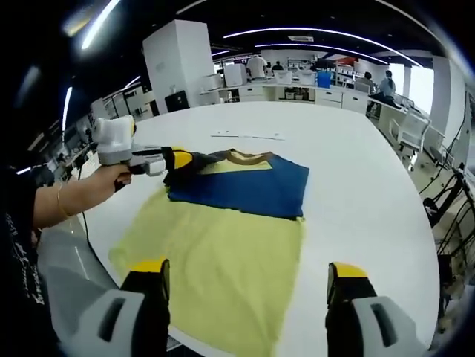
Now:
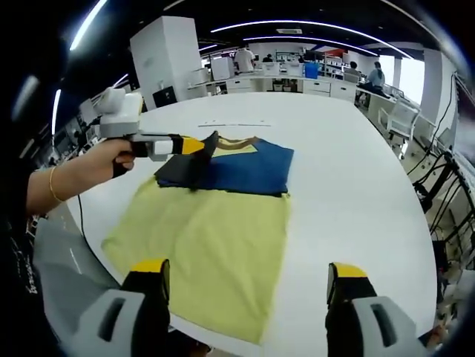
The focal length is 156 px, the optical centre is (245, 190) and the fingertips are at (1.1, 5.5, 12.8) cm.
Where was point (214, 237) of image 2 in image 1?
[226, 259]
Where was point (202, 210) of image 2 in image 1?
[213, 228]
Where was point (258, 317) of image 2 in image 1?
[268, 341]
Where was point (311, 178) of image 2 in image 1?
[326, 200]
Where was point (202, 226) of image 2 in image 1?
[212, 245]
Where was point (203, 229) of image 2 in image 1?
[214, 249]
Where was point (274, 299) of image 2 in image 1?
[285, 323]
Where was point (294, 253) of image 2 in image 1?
[306, 278]
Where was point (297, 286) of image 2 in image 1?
[307, 311]
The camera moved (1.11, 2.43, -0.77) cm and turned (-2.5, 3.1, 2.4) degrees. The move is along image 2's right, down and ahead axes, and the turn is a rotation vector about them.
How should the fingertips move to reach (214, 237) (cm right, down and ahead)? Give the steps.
In image 1: (226, 259)
Lens distortion: too large to triangulate
Depth ≈ 23.1 cm
Right of the camera ≈ -4.8 cm
Down from the camera ≈ 7.3 cm
From the fingertips = (right, down, depth) − fingertips = (-4.8, 7.3, 23.1) − (1.1, 5.5, 12.8) = (-5.9, 1.8, 10.3) cm
Would closing now pinch that exact spot? no
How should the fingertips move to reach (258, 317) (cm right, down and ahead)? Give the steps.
In image 1: (268, 341)
Lens distortion: too large to triangulate
Depth ≈ 14.2 cm
Right of the camera ≈ 1.6 cm
Down from the camera ≈ 15.4 cm
From the fingertips = (right, down, depth) − fingertips = (1.6, 15.4, 14.2) − (1.1, 5.5, 12.8) = (0.5, 9.9, 1.4) cm
Would closing now pinch that exact spot? no
